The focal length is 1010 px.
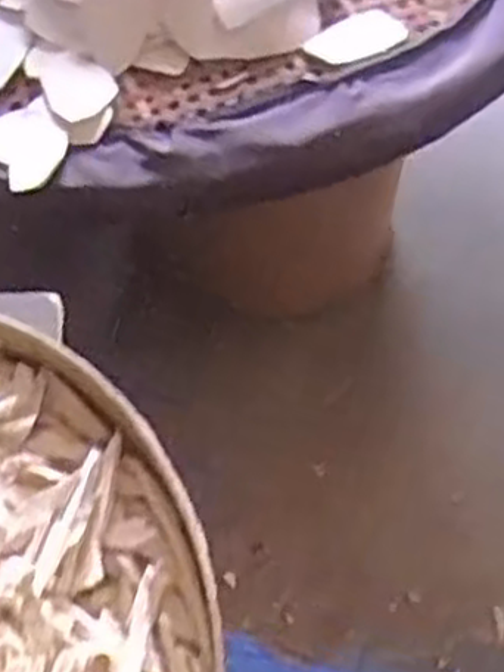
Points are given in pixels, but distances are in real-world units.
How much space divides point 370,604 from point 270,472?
15.3cm

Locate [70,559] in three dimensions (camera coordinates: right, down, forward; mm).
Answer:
(-67, 82, 372)

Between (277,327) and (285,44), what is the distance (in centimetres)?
27.2

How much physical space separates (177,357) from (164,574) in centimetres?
61.0

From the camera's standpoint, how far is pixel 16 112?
2.788 feet

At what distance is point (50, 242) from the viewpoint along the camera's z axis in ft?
2.835

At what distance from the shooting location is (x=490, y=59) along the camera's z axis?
85.0 centimetres

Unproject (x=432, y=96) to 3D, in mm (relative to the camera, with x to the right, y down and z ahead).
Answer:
(147, -198, 839)

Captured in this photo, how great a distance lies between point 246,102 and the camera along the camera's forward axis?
0.845m

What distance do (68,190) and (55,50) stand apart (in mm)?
140

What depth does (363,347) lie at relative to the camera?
1.014 meters

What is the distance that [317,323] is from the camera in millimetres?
997

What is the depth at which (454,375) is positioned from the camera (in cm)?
103.1

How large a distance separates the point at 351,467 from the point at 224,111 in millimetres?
382

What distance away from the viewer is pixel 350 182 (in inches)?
33.81

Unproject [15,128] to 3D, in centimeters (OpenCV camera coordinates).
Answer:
(-20.3, -17.8, 84.0)

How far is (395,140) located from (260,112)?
0.114m

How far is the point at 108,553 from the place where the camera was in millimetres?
387
